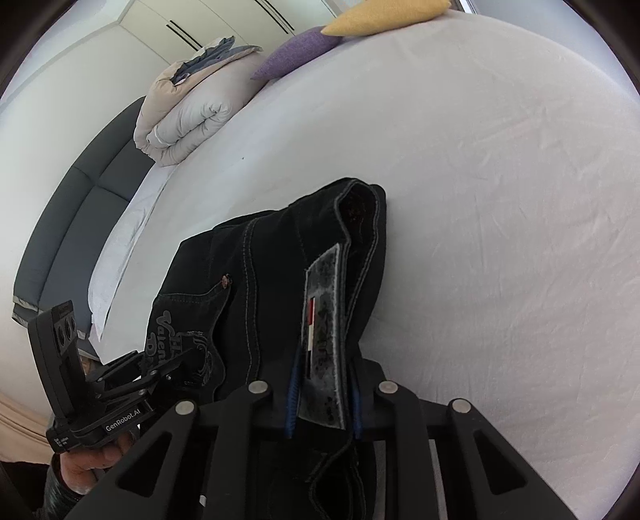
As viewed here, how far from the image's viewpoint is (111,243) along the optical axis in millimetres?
963

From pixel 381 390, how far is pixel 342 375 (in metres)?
0.016

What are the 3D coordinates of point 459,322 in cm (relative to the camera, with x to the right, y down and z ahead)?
(6.7, 2.2, 10.3)

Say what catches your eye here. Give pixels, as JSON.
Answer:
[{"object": "dark headboard", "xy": [76, 224]}, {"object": "pants", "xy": [279, 248]}]

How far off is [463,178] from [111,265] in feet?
4.431

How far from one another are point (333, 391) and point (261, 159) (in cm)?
36.5

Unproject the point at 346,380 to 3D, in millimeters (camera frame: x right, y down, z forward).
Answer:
(10, 39, 86)

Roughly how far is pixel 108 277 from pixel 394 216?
1.283 meters

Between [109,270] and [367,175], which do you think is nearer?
[367,175]

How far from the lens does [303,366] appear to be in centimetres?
9.9

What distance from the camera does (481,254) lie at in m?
0.109

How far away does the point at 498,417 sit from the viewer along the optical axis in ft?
0.231

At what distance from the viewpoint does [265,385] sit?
7.8 cm

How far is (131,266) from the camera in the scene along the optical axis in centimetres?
73.6

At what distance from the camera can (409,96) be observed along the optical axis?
0.210 m

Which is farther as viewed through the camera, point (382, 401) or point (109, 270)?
point (109, 270)

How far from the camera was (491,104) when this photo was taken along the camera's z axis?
0.450 feet

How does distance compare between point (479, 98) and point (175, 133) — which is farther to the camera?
point (175, 133)
